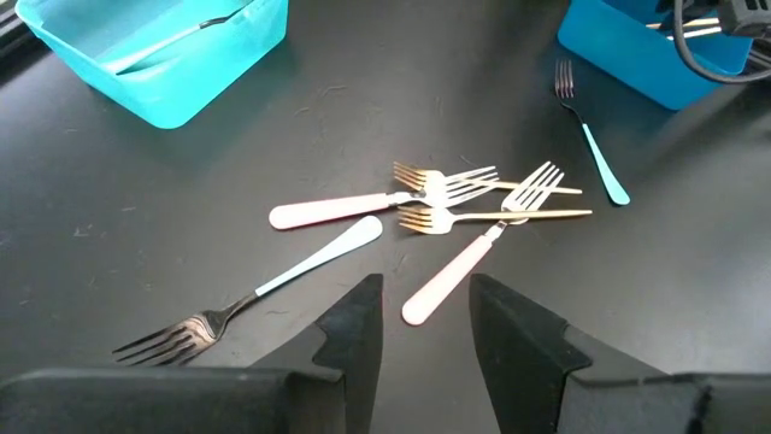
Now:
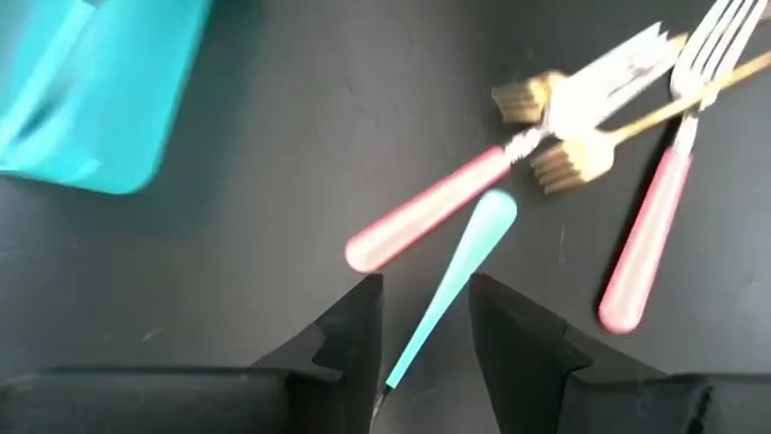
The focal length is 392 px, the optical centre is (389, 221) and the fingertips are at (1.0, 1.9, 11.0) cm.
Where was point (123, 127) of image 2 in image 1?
[185, 90]
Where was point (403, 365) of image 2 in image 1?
[272, 284]
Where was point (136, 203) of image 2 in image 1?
[166, 135]
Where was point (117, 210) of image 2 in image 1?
[151, 134]
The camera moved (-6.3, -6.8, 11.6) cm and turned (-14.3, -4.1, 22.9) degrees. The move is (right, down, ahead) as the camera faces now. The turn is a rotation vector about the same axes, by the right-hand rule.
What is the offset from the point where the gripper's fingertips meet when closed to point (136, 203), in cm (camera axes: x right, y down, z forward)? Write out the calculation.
Match in image 1: (166, 135)
Lens distortion: small
Without the rotation = (166, 135) rotated by (14.3, 4.1, -22.9) degrees = (154, 127)
Shift in y = 127 − 203 = -76 px
Pixels from centre = 127 − 221 = -94 px
Depth = (focal length × move down − pixels from centre × move ahead) / shift = (392 × (-6.8) − (-94) × 11.6) / (-76) = (-2665.6 − (-1090.4)) / (-76) = -1575.2 / (-76) = 20.7 cm
Right of the camera ≈ -13.5 cm
Down from the camera ≈ -1.0 cm
Offset = (right, down, depth) − fingertips = (-13.5, -1.0, 20.7) − (1.0, 1.9, 11.0) = (-14.5, -2.9, 9.7) cm
Between the fingers? no
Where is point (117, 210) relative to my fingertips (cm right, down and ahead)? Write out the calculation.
Match in image 1: (151, 134)
Lens distortion: small
Without the rotation = (151, 134) rotated by (14.3, 4.1, -22.9) degrees = (141, 132)
Shift in y = 132 − 210 = -78 px
Pixels from centre = 132 − 221 = -89 px
Depth = (focal length × move down − pixels from centre × move ahead) / shift = (392 × (-6.8) − (-89) × 11.6) / (-78) = (-2665.6 − (-1032.4)) / (-78) = -1633.2 / (-78) = 20.9 cm
Right of the camera ≈ -14.7 cm
Down from the camera ≈ -0.6 cm
Offset = (right, down, depth) − fingertips = (-14.7, -0.6, 20.9) − (1.0, 1.9, 11.0) = (-15.7, -2.5, 9.9) cm
Between the fingers? no
